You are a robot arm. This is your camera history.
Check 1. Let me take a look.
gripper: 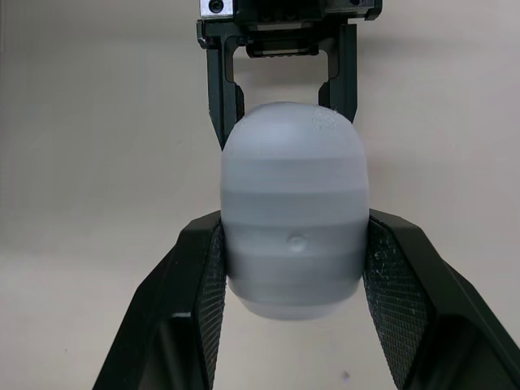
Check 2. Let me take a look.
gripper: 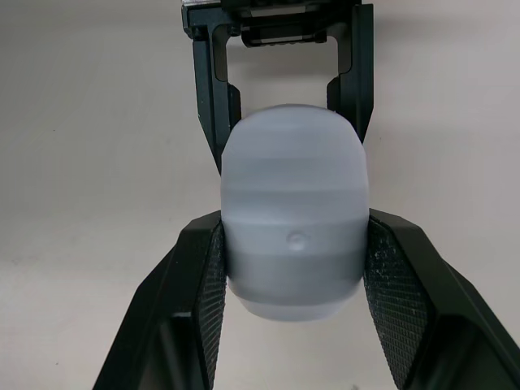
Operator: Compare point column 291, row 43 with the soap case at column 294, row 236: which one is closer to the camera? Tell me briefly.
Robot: The soap case at column 294, row 236 is closer to the camera.
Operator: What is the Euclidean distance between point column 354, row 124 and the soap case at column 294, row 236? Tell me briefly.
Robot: Roughly 7.0 cm.
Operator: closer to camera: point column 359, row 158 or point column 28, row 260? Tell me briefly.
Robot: Point column 359, row 158 sits closer.
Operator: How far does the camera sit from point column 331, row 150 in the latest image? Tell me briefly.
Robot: I'd estimate 8.4 cm.
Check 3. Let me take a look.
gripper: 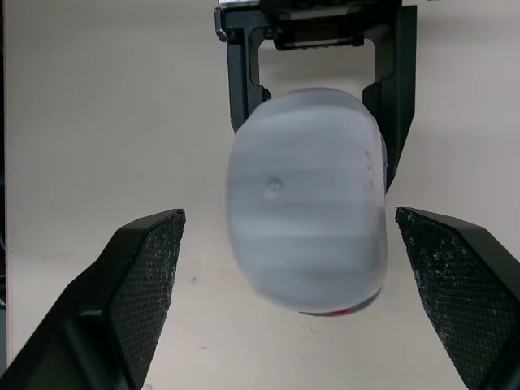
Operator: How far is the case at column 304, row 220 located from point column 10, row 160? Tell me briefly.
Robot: ~20.8 cm
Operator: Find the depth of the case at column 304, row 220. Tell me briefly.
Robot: I'd say 9.2 cm.
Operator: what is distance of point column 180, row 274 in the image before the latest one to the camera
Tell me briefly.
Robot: Looks like 6.5 cm.
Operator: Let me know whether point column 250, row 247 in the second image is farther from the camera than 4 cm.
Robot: yes
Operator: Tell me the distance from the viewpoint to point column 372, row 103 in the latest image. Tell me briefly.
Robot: Looks like 12.9 cm.
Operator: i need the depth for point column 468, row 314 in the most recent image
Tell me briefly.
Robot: About 6.7 cm.
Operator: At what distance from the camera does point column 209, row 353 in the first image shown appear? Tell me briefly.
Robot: Estimated at 6.9 cm.
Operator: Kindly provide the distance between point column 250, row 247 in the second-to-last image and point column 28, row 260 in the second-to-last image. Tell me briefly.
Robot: The distance is about 17.8 cm.
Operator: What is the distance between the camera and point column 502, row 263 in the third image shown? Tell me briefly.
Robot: 6.3 cm from the camera.
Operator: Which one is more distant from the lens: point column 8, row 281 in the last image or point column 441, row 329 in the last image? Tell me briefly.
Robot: Point column 8, row 281 in the last image, by depth.
